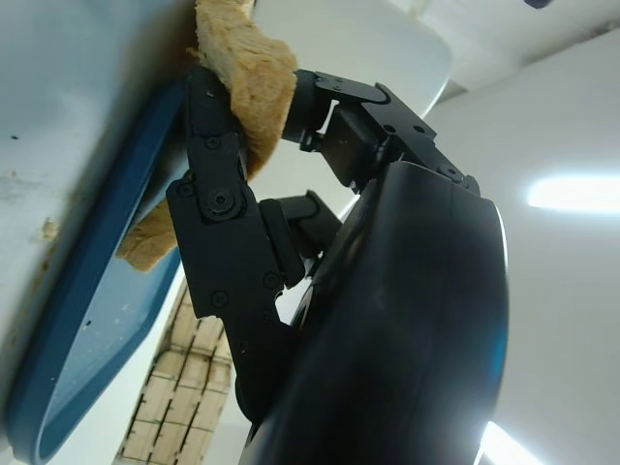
Operator: What distance is the point at (228, 365) from the camera at? (Unit: meters)
Robot: Depth: 3.36 m.
Operator: Tell me if the point at (227, 366) is nearer to the camera than 7.9 m. Write 1 for yes and 0 for no.
Robot: 1
Operator: What's the distance to the point at (228, 383) from the camera position? (Unit: meters)
Robot: 3.15 m.
Operator: Let me check the distance from the point at (228, 383) to the point at (228, 365). (Unit: meters)
Robot: roughly 0.24 m
